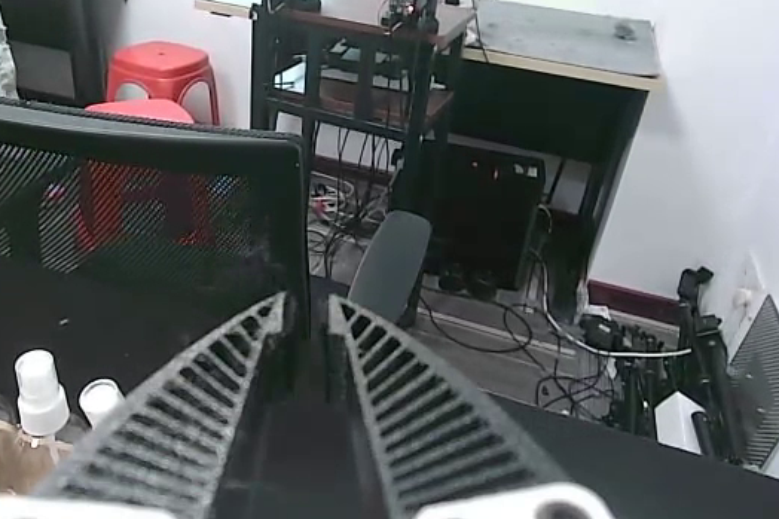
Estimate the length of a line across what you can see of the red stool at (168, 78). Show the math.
Real size: about 29.1 cm
Edges: (112, 64), (215, 90)
Size in the image = sqrt((215 - 112)^2 + (90 - 64)^2) = 106 px
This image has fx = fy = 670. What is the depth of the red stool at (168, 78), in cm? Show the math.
Depth = focal length * real size / size in the image = 670 * 29.1 / 106 = 183.9 cm
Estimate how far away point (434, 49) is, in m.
1.11
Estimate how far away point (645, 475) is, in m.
0.45
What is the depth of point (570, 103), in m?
1.51
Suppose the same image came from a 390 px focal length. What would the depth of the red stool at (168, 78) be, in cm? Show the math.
Depth = focal length * real size / size in the image = 390 * 29.1 / 106 = 107.1 cm
